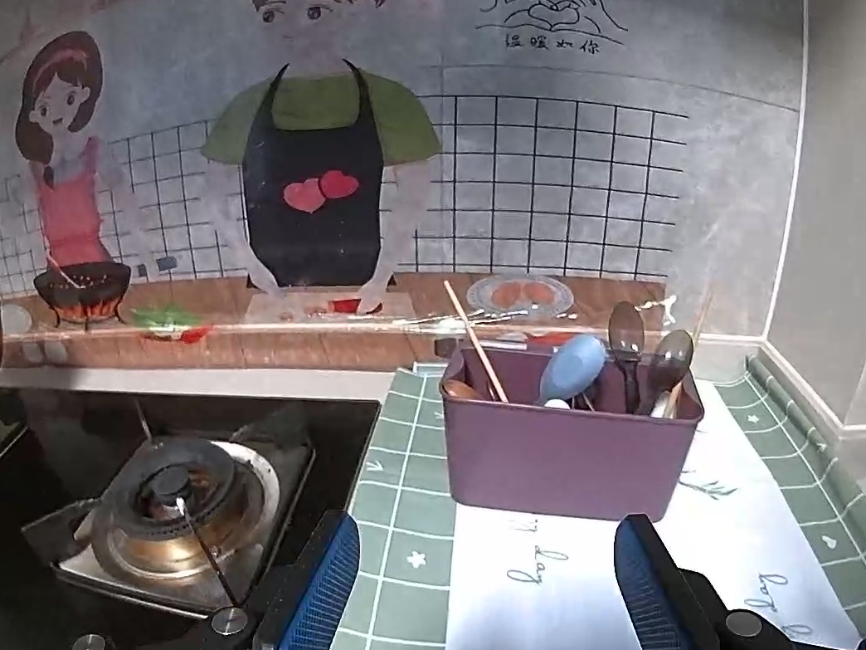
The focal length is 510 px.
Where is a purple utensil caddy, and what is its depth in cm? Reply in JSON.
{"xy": [521, 456], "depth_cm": 37.0}
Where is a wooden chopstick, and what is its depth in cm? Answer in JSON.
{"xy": [493, 377], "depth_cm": 40.8}
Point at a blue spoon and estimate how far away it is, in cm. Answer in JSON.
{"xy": [571, 369], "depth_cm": 36.1}
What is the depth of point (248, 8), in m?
0.39
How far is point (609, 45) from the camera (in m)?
0.42
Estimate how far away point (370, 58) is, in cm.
43.3
